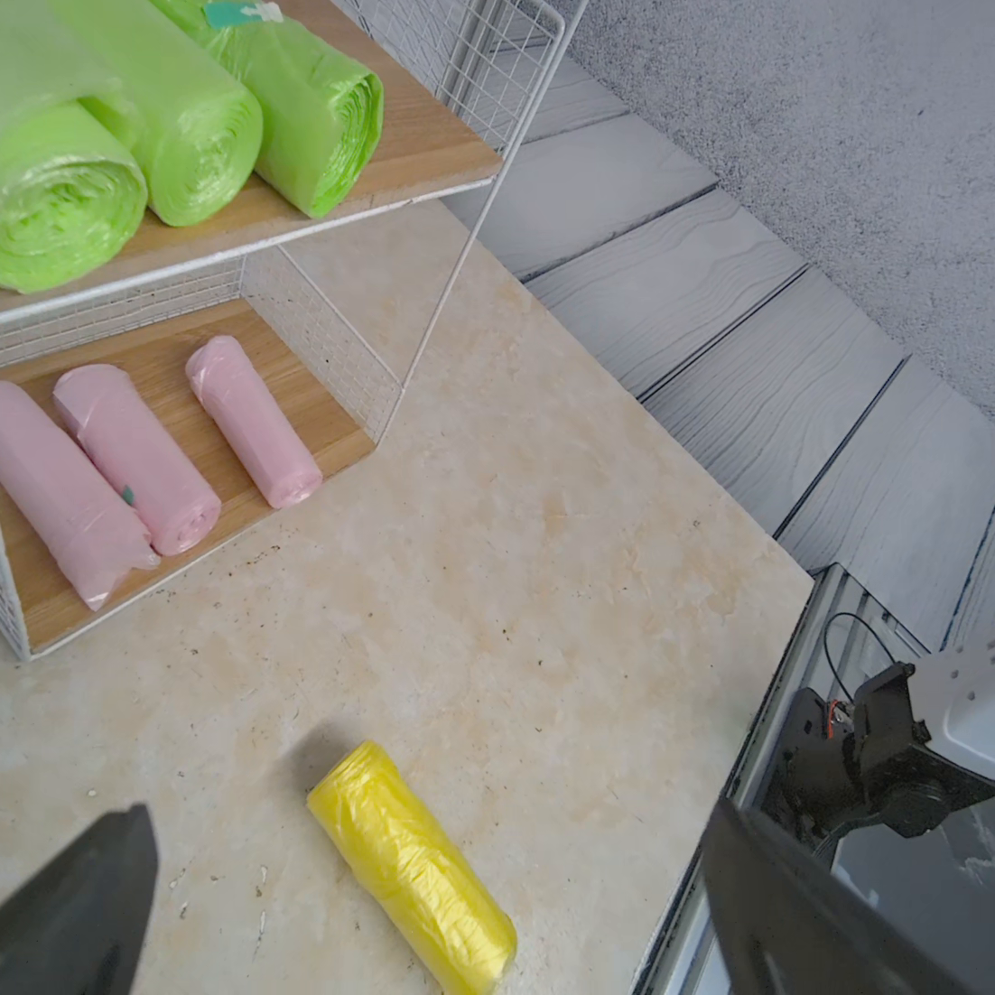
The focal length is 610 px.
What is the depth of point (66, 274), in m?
0.190
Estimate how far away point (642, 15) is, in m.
0.640
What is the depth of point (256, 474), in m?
0.433
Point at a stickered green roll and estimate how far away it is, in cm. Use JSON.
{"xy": [316, 89], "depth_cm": 22.1}
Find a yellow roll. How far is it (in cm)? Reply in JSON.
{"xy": [406, 861], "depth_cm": 32.8}
